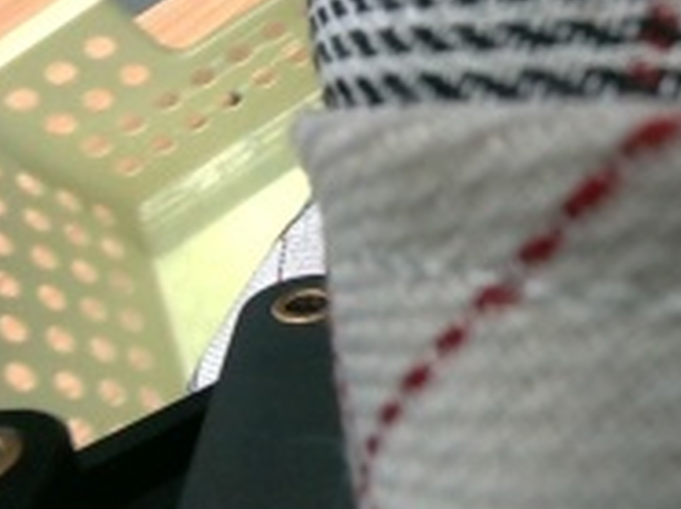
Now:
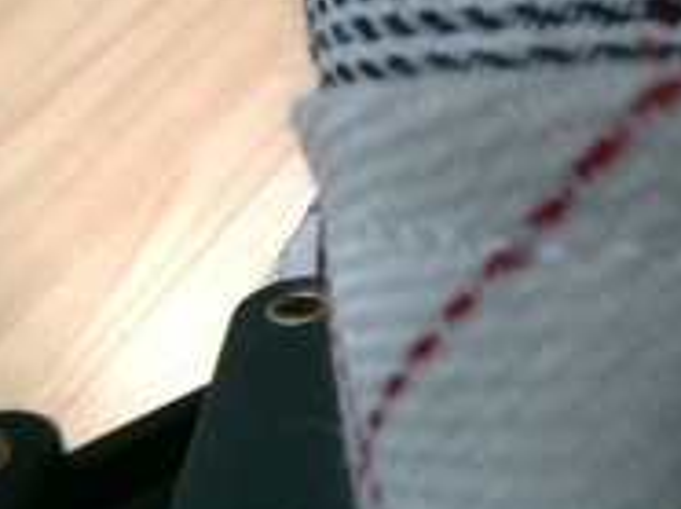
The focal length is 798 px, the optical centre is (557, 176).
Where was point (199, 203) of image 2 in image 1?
out of view
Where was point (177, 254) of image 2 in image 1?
out of view
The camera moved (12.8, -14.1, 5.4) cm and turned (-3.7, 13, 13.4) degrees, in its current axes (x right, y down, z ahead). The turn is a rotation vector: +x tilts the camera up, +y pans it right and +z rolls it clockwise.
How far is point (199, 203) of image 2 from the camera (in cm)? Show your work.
Match in image 1: out of view, so can't triangulate
Depth ≈ 23.6 cm
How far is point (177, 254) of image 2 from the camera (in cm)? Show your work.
Match in image 1: out of view, so can't triangulate
Depth ≈ 23.2 cm
